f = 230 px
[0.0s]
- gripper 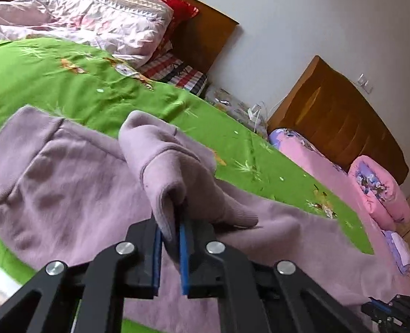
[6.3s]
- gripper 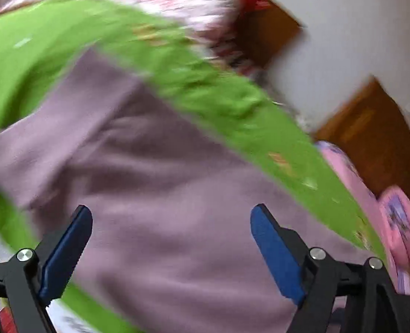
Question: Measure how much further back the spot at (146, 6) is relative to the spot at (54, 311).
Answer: I'd say 666 mm.

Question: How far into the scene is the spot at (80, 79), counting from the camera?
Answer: Estimated at 151 mm.

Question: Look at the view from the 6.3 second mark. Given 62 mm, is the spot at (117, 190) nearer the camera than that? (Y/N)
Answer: N

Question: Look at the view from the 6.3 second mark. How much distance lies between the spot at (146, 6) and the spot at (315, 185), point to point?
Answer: Around 893 mm.

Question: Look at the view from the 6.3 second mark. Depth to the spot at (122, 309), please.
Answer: I'd say 109 mm.

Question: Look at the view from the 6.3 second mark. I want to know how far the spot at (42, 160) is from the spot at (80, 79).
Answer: ~74 mm

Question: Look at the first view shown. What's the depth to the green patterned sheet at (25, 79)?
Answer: I'd estimate 223 mm.

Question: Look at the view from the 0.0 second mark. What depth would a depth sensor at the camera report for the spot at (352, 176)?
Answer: Around 1625 mm.

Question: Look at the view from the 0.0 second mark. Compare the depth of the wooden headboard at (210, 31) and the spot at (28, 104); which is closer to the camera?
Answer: The spot at (28, 104) is closest.

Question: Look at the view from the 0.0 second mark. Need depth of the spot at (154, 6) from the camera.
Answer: The spot at (154, 6) sits about 1032 mm away.

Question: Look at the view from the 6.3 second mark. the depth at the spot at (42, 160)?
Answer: Approximately 119 mm.

